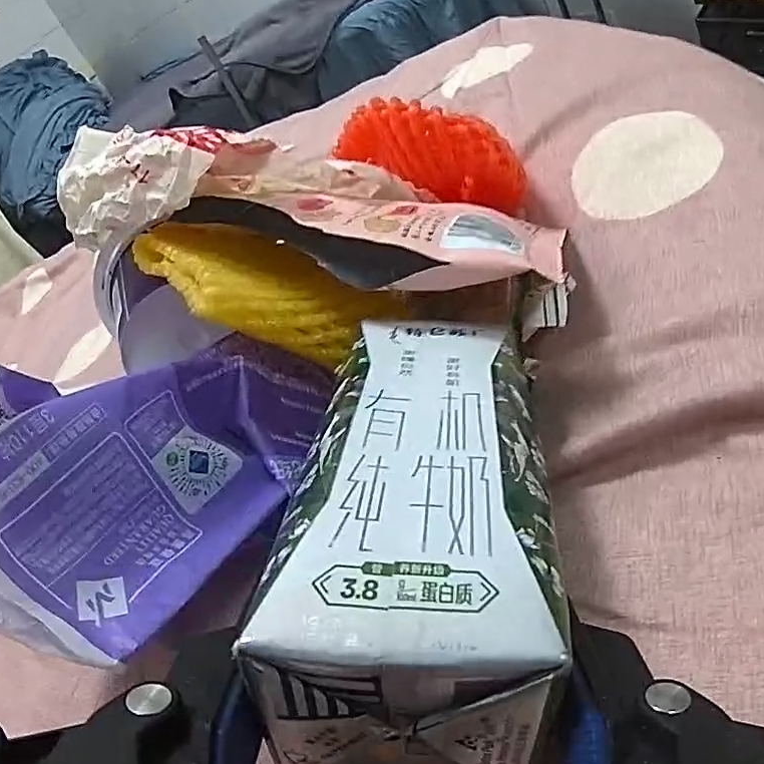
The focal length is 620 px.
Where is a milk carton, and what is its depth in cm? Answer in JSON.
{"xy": [427, 525], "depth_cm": 9.3}
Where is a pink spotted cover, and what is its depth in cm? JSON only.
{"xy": [748, 385], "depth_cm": 13.3}
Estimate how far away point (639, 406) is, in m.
0.149
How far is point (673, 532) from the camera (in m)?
0.130
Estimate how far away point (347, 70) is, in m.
0.853
